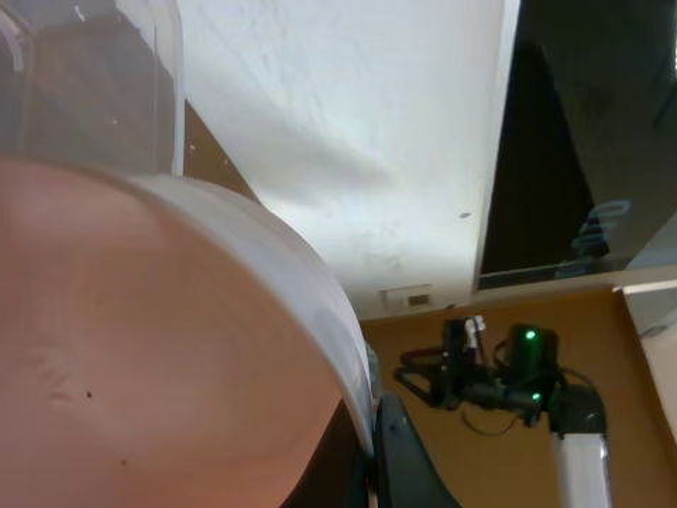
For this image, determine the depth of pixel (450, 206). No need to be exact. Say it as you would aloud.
eighty-one centimetres

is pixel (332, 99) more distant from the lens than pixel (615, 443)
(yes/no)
no

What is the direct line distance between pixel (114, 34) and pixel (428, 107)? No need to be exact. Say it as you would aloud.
thirty-eight centimetres

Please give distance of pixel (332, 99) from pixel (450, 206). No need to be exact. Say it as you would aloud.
thirty-five centimetres

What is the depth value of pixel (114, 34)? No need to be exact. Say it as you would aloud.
thirty-one centimetres

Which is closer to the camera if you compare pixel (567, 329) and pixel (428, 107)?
pixel (428, 107)

